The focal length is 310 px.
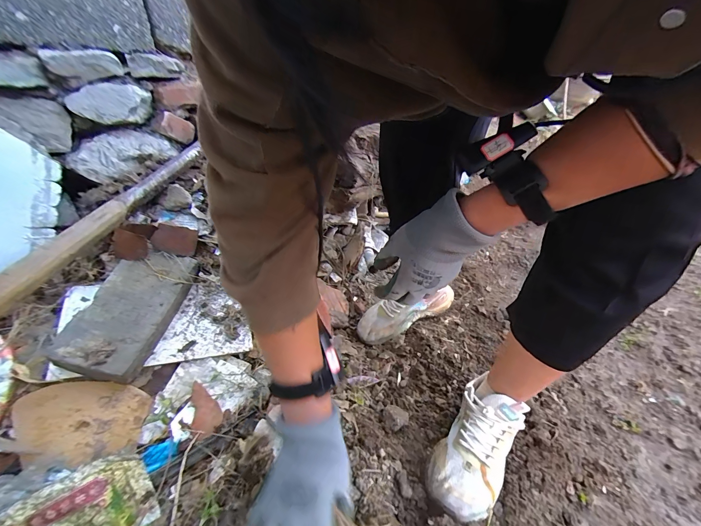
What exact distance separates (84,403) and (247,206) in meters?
0.422

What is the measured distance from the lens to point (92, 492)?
0.380 metres

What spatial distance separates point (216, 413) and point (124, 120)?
0.661m

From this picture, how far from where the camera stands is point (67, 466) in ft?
1.269

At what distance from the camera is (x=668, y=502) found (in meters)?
0.478

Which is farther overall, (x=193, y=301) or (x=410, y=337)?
(x=410, y=337)

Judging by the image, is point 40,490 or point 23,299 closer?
point 40,490

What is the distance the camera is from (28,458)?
367 mm

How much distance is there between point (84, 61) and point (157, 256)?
0.463 m

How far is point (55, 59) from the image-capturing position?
0.612 m

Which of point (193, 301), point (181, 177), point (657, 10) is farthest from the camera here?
point (181, 177)

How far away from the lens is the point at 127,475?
403mm

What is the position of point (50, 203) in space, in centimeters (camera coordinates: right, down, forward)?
(-59.8, -11.9, 61.4)

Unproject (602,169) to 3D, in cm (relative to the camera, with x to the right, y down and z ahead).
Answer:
(21.6, -8.0, 26.3)

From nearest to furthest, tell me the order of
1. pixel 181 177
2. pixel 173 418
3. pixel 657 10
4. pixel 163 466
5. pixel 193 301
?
1. pixel 657 10
2. pixel 163 466
3. pixel 173 418
4. pixel 193 301
5. pixel 181 177

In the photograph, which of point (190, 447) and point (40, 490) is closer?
point (40, 490)

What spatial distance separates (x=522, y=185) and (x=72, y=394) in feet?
2.126

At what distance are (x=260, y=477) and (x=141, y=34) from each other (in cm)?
95.2

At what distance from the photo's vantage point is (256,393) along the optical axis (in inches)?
22.08

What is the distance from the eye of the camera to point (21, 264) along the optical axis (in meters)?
0.470

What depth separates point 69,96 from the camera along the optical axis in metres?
0.617

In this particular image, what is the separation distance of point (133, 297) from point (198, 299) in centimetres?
11.4

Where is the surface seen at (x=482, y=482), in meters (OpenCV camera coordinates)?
(0.190, 0.315, 0.442)
